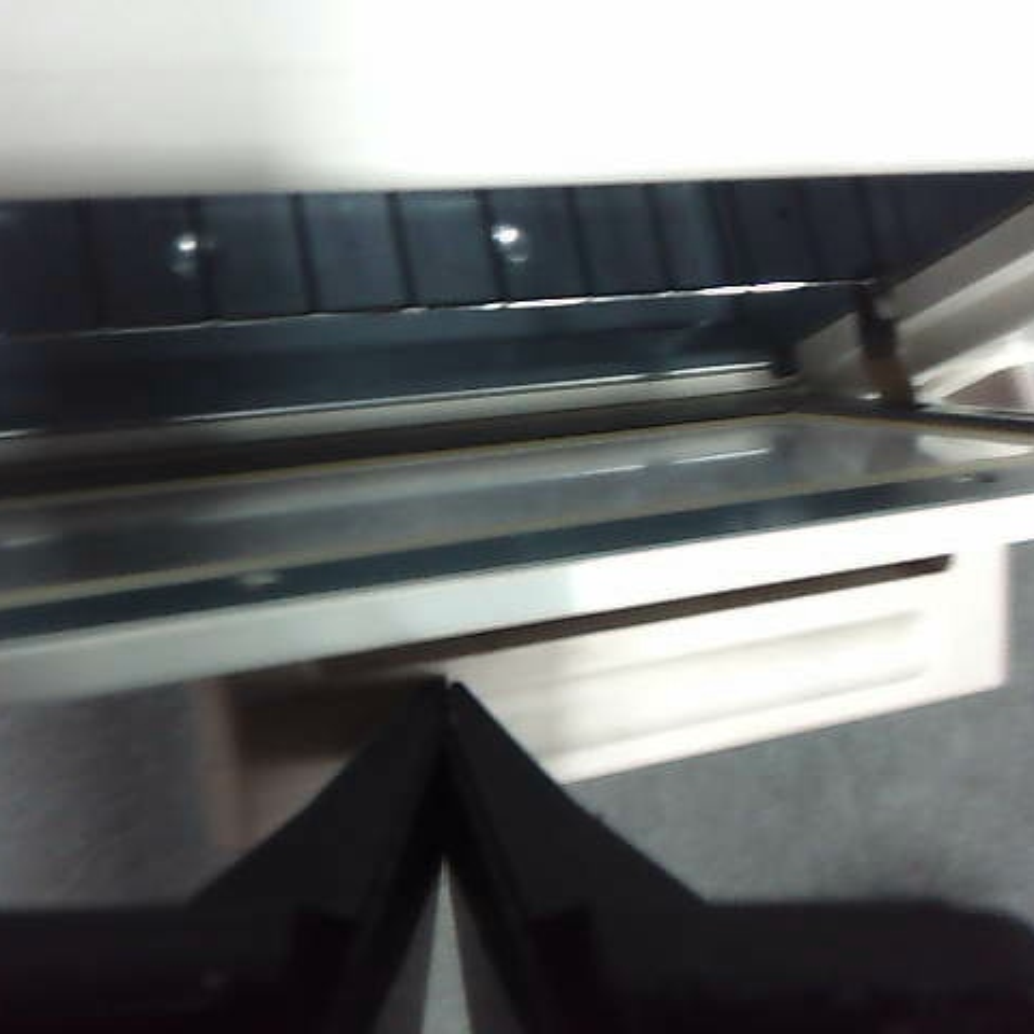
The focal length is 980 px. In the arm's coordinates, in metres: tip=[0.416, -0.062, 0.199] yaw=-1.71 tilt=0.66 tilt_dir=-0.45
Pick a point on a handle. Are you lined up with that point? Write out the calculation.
Handle: at (300, 737)
Spot straight below the gripper: (302, 774)
Offset right in the picture ≈ -0.014 m
Offset up in the picture ≈ 0.004 m
Picture right, in the arm's axes = (cos(yaw), sin(yaw)) = (cos(-1.71), sin(-1.71)) = (-0.139, -0.990)
Picture up, in the arm's axes = (-sin(yaw), cos(yaw)) = (0.990, -0.139)
Move = offset right · picture right + offset up · picture up = -0.014 · (-0.139, -0.990) + 0.004 · (0.990, -0.139) = (0.006, 0.013) m
Goal = tip + move = (0.416, -0.062) + (0.006, 0.013) = (0.422, -0.049) m
Distance to move = √(0.006² + 0.013²) = 0.014 m
Lined up (within 0.02 m)? 0.014 < 0.02, so yes
